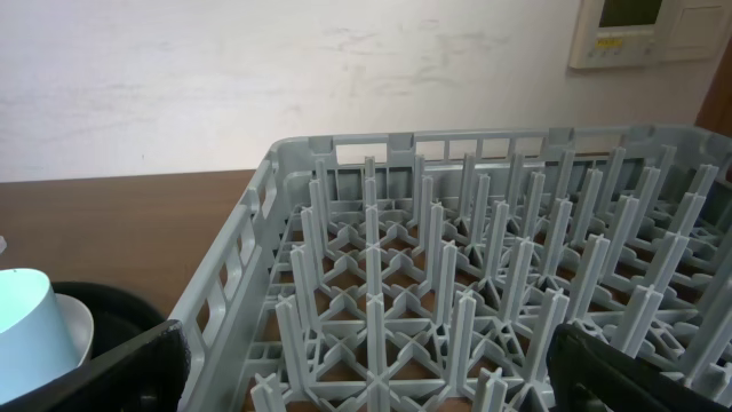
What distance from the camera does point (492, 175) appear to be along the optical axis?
0.462 m

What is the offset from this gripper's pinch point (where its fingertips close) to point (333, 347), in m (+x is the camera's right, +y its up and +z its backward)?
(-0.022, -0.072, -0.183)

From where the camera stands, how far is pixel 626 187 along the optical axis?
1.468 ft

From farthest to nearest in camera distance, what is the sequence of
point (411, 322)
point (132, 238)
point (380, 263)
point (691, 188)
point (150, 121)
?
point (150, 121)
point (132, 238)
point (691, 188)
point (380, 263)
point (411, 322)

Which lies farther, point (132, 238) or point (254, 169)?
point (254, 169)

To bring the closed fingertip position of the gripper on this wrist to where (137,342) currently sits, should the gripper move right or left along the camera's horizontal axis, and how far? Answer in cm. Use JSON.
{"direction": "left", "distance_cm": 4.7}

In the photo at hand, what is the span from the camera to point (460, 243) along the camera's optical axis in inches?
15.77

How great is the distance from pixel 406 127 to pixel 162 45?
0.383 metres

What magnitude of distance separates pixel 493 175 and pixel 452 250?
23.1cm

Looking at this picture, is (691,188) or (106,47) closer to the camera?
(691,188)

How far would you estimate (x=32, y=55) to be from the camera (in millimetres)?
536

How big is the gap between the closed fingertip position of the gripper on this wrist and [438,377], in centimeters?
19.6

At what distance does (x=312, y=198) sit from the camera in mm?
399

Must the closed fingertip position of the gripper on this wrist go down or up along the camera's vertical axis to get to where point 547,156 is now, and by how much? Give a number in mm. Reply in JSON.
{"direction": "up", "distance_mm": 94}

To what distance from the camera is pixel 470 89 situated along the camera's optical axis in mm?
578

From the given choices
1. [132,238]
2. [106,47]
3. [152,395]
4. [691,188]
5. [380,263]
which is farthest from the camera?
[106,47]

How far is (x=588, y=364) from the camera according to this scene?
0.243ft

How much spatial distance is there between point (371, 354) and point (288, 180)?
0.812 ft

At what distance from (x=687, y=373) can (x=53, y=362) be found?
1.402ft

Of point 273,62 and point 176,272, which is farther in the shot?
point 273,62

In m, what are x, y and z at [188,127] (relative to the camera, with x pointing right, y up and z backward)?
(-0.280, 0.124, -0.593)

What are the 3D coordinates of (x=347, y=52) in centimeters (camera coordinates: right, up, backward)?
(-2.3, 22.5, -54.7)

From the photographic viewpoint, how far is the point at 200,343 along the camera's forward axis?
0.216 m

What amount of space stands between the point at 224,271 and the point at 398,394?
0.156 metres

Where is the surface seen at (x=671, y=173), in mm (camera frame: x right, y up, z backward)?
(369, 37, -438)

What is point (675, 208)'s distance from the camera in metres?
0.425

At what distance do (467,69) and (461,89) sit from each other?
3.1 cm
